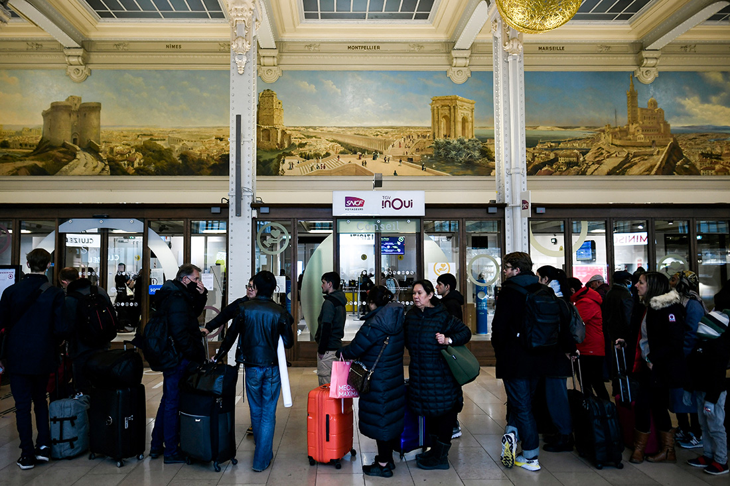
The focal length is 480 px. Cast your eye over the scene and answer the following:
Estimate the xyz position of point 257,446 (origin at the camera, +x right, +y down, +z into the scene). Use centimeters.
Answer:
(-100, 188, 448)

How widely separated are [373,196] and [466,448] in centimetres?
502

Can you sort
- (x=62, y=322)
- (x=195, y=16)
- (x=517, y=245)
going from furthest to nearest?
1. (x=195, y=16)
2. (x=517, y=245)
3. (x=62, y=322)

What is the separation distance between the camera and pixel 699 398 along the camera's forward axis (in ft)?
14.6

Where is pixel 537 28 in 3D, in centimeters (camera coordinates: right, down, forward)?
(206, -257, 580)

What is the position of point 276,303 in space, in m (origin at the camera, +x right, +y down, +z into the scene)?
(-0.86, 0.59, 4.70)

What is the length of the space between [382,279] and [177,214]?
4.13m

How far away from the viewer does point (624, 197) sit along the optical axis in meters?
12.6

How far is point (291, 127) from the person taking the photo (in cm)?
1247

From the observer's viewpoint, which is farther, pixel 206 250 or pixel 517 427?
pixel 206 250

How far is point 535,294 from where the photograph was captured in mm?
4465

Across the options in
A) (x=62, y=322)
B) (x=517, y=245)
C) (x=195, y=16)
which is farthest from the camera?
(x=195, y=16)

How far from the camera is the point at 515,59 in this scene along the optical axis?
8.99 metres

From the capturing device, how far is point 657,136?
41.6 feet

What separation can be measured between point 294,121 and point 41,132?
6452 mm

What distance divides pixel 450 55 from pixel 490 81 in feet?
4.13

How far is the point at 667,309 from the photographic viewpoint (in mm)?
4340

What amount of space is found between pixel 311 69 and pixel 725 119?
10.9 metres

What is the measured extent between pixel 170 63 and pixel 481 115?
8.16m

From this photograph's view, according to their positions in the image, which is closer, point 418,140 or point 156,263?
point 156,263

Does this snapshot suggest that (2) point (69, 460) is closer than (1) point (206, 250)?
Yes

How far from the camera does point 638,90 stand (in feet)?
41.9

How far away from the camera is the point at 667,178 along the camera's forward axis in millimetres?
12578
